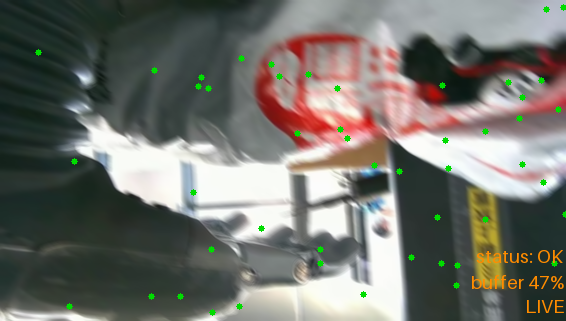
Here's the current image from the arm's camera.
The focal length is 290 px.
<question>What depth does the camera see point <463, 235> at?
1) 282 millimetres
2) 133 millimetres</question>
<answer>1) 282 millimetres</answer>
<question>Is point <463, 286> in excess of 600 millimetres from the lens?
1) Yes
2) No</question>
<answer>2) No</answer>
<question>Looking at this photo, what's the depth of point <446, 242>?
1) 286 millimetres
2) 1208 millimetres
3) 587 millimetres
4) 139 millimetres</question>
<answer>1) 286 millimetres</answer>
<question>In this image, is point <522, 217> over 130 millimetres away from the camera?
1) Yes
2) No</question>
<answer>1) Yes</answer>
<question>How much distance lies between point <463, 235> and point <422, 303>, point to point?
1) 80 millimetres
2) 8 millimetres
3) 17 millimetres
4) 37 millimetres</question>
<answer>1) 80 millimetres</answer>
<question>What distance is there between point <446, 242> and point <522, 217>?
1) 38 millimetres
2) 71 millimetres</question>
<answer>2) 71 millimetres</answer>
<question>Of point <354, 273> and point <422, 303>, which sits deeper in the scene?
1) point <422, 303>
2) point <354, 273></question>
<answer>2) point <354, 273></answer>
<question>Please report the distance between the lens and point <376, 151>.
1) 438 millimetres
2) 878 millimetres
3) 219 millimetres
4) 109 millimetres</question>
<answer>1) 438 millimetres</answer>
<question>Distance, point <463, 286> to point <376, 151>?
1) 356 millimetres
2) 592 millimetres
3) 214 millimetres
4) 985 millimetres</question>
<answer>3) 214 millimetres</answer>
